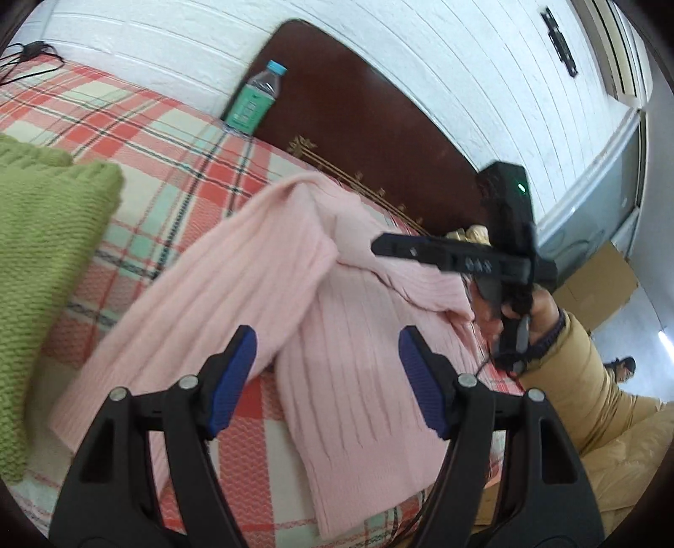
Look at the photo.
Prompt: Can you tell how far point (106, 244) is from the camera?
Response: I'd estimate 156 mm.

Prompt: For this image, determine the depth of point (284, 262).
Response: About 262 mm.

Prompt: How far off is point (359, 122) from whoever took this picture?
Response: About 459 mm from the camera.

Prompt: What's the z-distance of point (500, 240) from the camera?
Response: That's 184 mm.

